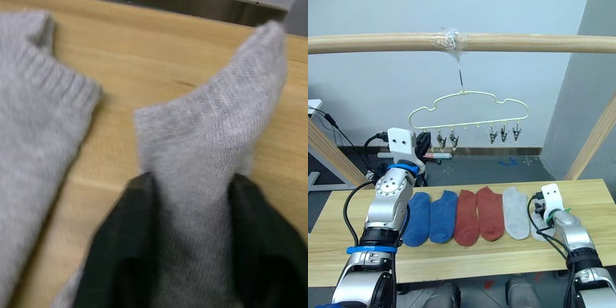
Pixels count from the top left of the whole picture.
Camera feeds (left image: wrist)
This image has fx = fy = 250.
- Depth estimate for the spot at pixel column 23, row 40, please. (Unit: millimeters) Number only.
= 115
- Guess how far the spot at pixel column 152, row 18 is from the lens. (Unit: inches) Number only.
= 5.1
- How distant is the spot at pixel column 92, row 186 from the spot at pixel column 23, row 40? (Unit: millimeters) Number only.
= 76
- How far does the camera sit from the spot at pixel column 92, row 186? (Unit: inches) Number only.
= 3.9
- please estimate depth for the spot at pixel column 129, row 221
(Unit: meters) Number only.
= 0.067
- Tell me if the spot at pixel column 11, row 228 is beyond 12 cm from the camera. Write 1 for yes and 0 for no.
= 0
